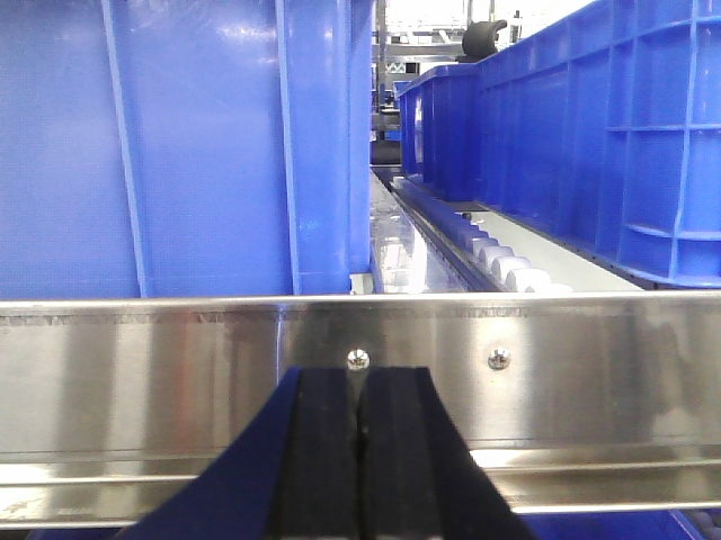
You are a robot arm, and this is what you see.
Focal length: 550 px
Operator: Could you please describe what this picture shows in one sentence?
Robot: A dark gripper points toward a shiny metal rail, with large blue plastic bins and a conveyor with white rollers behind it.
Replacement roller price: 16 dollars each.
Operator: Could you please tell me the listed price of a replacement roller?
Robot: 16 dollars each
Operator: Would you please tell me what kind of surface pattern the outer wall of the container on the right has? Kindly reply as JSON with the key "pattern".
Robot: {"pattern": "raised ribs forming a grid"}
Operator: From the camera, how far is the spot at (437, 326)? Use m.
Robot: Along the camera's viewing axis, the spot at (437, 326) is 0.238 metres out.
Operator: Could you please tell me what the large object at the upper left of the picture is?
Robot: It appears to be a blue plastic bin.
Operator: Between the spot at (119, 34) and the spot at (439, 485), which is at greater depth?
Robot: Depth comparison of the spot at (119, 34) and the spot at (439, 485): the farther is the spot at (119, 34).
Operator: Depth of the rail at (148, 384) from the viewer? Use m.
Robot: In camera coordinates, the rail at (148, 384) has a depth of 0.237 metres.
Operator: Estimate how far from the lens the spot at (356, 379) is. Use m.
Robot: The image puts the spot at (356, 379) at a depth of 0.210 metres.
